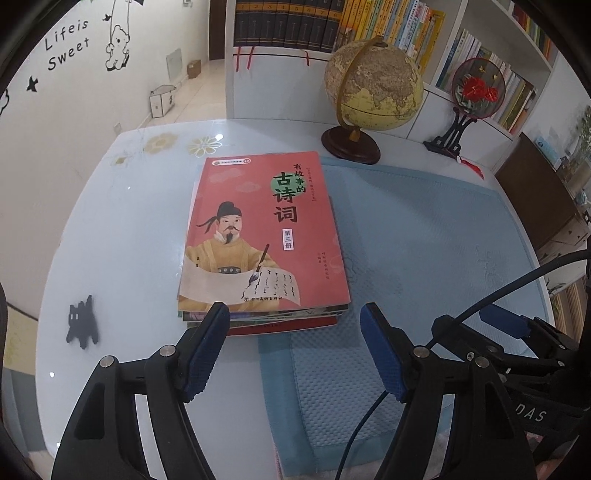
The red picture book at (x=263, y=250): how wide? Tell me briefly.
Maybe 15.2 cm.

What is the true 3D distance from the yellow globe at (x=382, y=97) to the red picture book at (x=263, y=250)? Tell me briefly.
Just about 27.7 cm.

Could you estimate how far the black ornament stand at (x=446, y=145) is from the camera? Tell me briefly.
50.9 cm, roughly.

